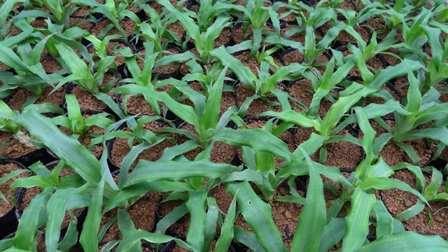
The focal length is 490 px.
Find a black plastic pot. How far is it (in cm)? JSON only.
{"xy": [97, 109], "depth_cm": 71.4}
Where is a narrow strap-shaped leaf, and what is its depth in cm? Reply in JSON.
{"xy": [176, 171], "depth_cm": 52.6}
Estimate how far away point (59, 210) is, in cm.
50.6
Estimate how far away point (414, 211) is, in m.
0.60
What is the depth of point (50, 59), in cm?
78.9
